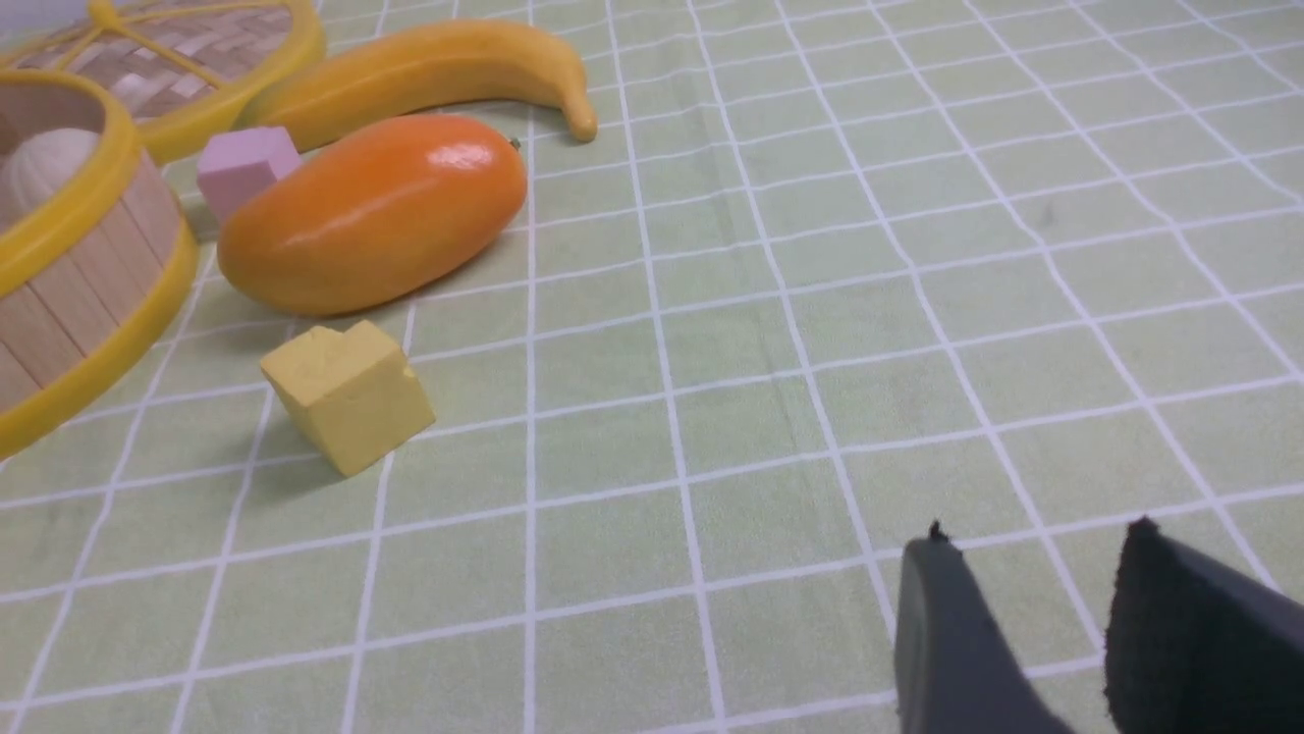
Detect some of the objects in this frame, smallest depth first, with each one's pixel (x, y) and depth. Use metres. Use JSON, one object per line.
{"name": "yellow block", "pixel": [355, 394], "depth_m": 0.292}
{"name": "orange papaya", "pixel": [389, 209], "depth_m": 0.347}
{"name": "round wooden box", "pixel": [93, 276], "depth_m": 0.349}
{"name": "white egg", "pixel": [45, 162], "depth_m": 0.365}
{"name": "pink block", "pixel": [234, 167], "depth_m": 0.399}
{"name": "yellow banana", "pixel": [455, 61], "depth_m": 0.470}
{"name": "yellow woven basket lid", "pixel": [183, 69], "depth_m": 0.514}

